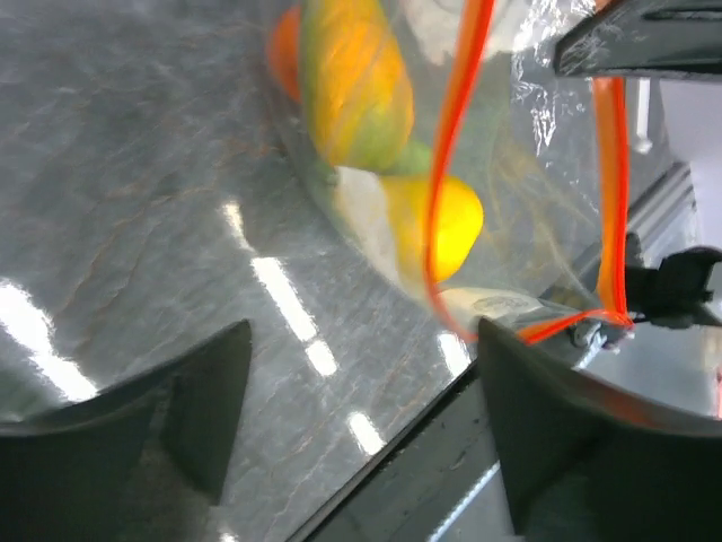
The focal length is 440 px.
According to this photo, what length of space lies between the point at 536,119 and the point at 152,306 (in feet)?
1.48

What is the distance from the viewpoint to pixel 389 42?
0.24 metres

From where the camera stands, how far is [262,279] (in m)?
0.35

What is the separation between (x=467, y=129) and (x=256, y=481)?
0.38m

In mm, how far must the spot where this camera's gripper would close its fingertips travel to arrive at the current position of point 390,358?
286

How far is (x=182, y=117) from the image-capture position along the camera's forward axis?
0.30m

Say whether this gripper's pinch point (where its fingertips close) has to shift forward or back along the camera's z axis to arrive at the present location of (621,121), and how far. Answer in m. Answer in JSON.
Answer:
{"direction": "forward", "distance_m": 0.054}

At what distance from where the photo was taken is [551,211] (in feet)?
1.76

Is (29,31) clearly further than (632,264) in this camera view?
No

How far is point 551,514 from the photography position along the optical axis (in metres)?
0.09

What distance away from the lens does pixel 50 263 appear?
27.1 centimetres

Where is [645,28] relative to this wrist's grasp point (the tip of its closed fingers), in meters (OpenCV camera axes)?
(0.116, -0.119, 0.030)

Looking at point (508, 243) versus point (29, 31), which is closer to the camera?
point (29, 31)

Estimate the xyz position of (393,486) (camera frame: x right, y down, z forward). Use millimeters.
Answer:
(26, 214, 443)

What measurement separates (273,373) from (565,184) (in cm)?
42.6

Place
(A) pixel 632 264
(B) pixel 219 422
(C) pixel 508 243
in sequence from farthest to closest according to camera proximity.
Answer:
(A) pixel 632 264, (C) pixel 508 243, (B) pixel 219 422

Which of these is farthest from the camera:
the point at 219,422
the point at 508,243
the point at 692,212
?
the point at 692,212

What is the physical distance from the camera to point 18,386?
0.27m

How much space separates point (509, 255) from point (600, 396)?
42.0 centimetres

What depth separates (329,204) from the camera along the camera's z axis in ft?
1.23

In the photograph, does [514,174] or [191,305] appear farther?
[514,174]

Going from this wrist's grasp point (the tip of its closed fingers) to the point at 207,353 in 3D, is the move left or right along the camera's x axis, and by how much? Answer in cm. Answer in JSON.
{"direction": "left", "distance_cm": 3.8}

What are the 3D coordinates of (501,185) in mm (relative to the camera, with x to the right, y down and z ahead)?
(148, -96, 488)

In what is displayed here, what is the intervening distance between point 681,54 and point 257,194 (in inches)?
10.58

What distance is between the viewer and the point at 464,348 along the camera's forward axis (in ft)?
1.58

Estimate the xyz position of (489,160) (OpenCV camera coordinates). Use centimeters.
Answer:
(13.0, -12.0, 47.3)

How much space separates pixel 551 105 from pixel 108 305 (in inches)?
19.85
